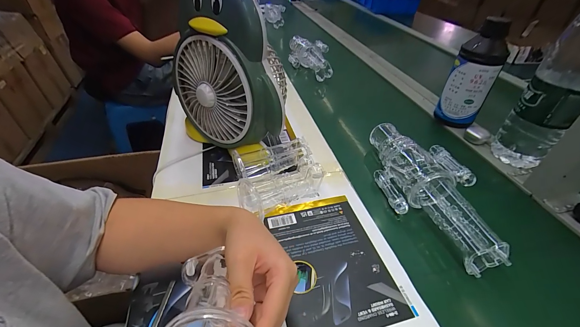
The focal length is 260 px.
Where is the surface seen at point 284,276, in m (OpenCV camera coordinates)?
(-0.005, 0.096, 0.223)

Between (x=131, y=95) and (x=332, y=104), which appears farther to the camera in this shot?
(x=131, y=95)

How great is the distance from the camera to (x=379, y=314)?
0.300m

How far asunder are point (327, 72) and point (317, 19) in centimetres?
84.5

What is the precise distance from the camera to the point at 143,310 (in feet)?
0.999

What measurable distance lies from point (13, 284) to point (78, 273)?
8.1cm

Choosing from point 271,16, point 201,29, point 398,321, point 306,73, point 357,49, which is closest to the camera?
point 398,321

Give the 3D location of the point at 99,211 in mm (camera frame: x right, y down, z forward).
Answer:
(-228, 57, 315)

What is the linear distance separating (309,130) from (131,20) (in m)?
0.845

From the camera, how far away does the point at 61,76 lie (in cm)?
203.7

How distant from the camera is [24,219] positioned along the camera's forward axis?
0.221m

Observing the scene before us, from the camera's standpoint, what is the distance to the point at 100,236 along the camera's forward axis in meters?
0.302

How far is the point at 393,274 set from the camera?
335 millimetres

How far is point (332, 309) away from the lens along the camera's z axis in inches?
12.06

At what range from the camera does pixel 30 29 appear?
1927 millimetres

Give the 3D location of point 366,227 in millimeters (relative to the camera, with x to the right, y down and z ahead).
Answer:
(115, 96, 395)

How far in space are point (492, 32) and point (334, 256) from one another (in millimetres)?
499

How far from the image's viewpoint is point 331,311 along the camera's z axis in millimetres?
305

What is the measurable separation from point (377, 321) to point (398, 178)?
24.0cm

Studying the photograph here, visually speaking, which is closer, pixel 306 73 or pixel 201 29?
pixel 201 29

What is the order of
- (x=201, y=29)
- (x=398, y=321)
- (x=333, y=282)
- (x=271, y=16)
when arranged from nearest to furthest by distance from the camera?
(x=398, y=321), (x=333, y=282), (x=201, y=29), (x=271, y=16)

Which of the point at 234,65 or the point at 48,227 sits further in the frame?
the point at 234,65

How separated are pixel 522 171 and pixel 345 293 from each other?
17.05 inches
